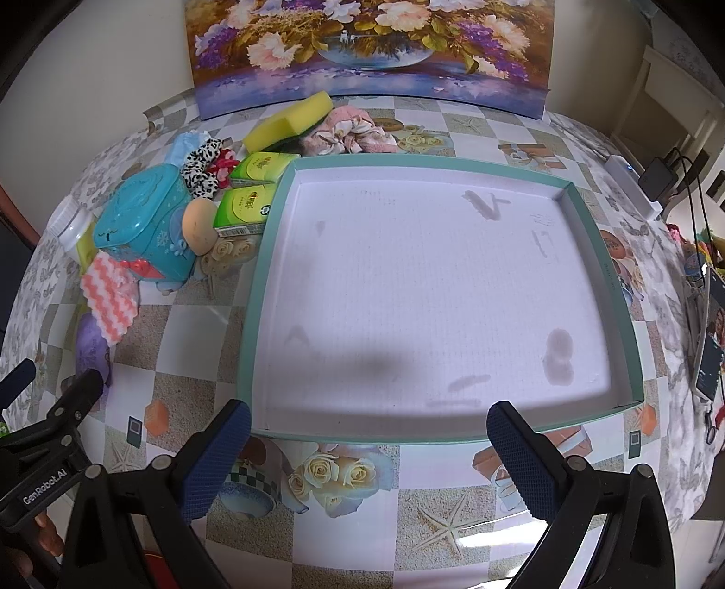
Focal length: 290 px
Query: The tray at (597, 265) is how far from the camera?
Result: 20.0 centimetres
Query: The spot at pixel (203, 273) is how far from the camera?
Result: 22.9 centimetres
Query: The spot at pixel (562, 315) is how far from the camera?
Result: 19.1 centimetres
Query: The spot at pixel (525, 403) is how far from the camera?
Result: 16.4 centimetres
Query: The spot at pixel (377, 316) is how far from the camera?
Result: 19.8 centimetres
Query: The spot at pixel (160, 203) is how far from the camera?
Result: 17.0 centimetres
